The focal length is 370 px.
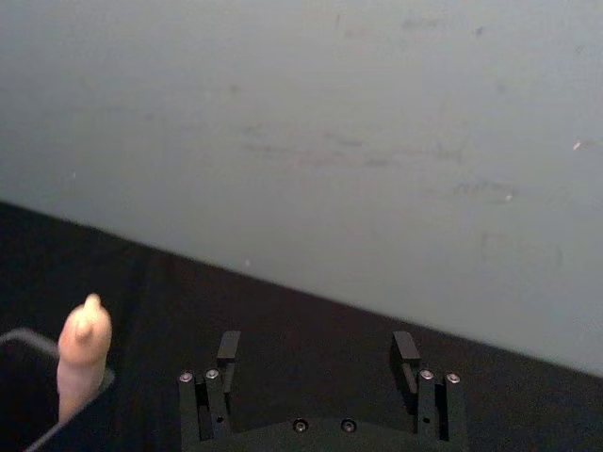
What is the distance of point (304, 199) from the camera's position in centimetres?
40.4

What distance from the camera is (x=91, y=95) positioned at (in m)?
0.466

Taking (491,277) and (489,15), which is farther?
(491,277)

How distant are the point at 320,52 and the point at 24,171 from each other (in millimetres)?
510

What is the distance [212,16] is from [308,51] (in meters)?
0.109

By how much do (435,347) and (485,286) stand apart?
0.077 meters

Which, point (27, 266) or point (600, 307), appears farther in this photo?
point (27, 266)

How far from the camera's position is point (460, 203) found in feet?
1.124

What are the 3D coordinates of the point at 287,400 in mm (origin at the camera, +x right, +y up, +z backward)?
(-9, -141, -299)

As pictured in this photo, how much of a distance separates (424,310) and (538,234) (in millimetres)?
133

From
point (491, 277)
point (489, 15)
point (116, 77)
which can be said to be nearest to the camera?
point (489, 15)

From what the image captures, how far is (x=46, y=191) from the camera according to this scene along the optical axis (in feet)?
1.869

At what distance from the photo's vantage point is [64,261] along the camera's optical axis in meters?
0.457

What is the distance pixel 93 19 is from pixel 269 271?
35.8 centimetres

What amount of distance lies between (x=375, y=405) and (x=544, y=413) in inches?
5.42

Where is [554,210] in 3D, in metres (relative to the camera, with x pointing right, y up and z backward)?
(0.218, 0.014, -0.315)

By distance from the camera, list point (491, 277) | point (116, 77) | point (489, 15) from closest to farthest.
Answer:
point (489, 15) → point (491, 277) → point (116, 77)

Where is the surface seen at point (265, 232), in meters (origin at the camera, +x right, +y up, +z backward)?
(-0.041, -0.007, -0.439)

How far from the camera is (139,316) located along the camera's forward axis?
14.71 inches

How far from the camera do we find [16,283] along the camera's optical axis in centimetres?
41.0

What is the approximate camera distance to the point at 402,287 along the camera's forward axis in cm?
39.6

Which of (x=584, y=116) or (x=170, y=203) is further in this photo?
(x=170, y=203)

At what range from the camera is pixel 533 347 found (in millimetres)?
364
